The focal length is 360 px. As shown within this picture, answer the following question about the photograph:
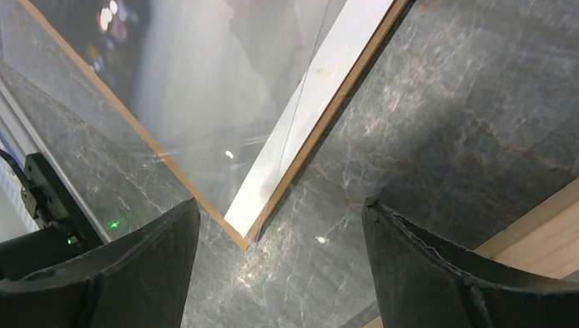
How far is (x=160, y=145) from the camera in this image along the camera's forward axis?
223 millimetres

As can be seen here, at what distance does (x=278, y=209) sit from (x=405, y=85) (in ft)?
0.281

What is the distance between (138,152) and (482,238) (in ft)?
0.678

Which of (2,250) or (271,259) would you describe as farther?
(2,250)

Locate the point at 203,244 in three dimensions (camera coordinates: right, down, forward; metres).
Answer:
(-0.054, 0.050, 0.224)

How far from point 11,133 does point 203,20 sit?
303 millimetres

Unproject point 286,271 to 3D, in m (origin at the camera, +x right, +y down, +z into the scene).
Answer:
(-0.002, 0.057, 0.189)

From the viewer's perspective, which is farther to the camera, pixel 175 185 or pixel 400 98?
pixel 175 185

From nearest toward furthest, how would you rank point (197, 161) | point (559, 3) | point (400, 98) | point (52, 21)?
point (559, 3) < point (400, 98) < point (197, 161) < point (52, 21)

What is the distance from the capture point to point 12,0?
0.294 metres

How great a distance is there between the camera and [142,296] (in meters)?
0.088

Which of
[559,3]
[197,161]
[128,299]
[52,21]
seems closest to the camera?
[128,299]

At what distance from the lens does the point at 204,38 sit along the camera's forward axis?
17.9 cm

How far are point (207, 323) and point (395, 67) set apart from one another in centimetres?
20.3

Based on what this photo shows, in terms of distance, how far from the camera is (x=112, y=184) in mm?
271

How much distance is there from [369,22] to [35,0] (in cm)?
27.0

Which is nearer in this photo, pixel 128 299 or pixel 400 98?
pixel 128 299

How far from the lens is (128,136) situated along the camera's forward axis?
0.799ft

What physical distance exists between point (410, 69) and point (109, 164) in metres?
0.226

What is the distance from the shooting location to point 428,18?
12.4 centimetres

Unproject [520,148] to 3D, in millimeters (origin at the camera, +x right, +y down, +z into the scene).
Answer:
(75, -5, 118)

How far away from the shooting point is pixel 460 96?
0.408ft

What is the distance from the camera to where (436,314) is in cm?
7.8
